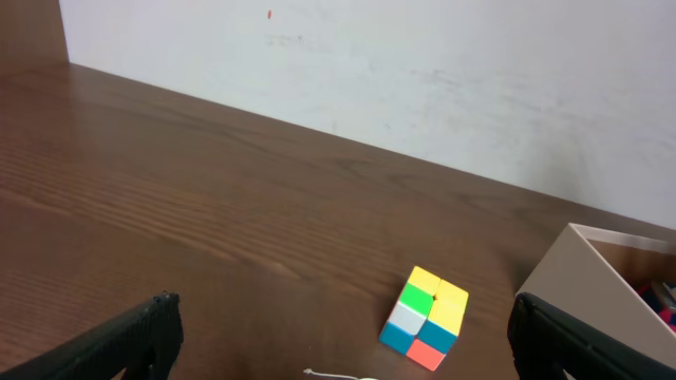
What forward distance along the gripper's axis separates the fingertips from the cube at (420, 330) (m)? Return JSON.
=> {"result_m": 0.116}
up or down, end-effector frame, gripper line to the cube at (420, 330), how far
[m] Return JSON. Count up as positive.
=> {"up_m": -0.138}
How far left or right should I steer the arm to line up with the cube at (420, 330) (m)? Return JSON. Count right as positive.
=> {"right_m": 0.062}
